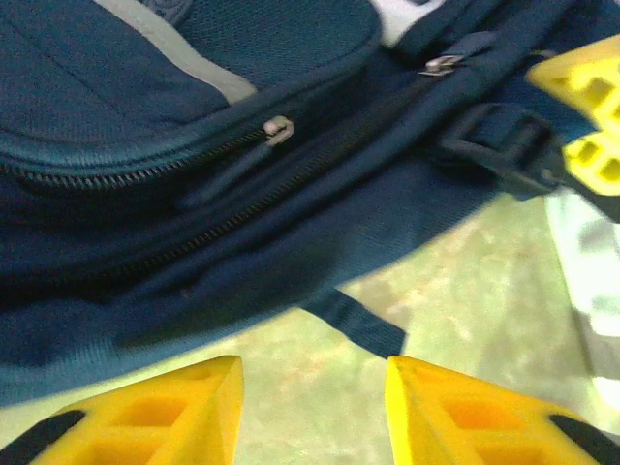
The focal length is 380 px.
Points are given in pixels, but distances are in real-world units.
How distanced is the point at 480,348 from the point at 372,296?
0.380 feet

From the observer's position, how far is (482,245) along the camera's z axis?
34.3cm

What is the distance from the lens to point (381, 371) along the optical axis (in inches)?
10.36

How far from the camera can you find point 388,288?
0.28 metres

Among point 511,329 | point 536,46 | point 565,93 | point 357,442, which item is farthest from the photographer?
point 511,329

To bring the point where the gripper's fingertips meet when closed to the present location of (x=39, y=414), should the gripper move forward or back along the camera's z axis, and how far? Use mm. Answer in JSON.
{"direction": "forward", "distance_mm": 77}

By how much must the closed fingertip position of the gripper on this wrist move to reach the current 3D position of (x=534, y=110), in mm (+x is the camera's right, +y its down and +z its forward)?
(91, -80, 60)

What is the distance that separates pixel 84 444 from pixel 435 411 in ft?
0.18

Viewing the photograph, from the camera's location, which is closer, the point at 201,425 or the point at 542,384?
the point at 201,425

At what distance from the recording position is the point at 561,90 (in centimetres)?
15.1

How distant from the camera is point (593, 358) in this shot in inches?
14.74

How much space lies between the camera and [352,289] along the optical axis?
26.7 cm

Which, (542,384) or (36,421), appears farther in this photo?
(542,384)

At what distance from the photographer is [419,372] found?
81mm

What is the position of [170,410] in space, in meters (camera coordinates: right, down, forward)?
(-0.027, 0.034, 0.072)

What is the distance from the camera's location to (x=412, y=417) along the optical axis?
0.242ft

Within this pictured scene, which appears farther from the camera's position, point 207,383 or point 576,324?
point 576,324

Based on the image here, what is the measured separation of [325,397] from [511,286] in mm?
214

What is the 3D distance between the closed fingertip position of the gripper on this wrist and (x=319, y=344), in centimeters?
15.6

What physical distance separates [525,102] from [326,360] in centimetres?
18.2

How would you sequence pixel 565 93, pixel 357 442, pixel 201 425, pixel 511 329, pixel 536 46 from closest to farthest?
pixel 201 425
pixel 565 93
pixel 536 46
pixel 357 442
pixel 511 329

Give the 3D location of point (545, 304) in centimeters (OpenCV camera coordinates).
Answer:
(23.1, 7.1, 36.9)

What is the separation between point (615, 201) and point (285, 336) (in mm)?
179

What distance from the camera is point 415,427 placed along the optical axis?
2.85 inches

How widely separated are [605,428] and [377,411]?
27.9 cm

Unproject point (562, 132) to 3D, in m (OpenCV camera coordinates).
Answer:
(0.100, -0.040, 0.150)

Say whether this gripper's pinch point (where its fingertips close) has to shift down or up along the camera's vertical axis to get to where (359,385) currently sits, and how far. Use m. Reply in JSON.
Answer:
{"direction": "down", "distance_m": 0.072}
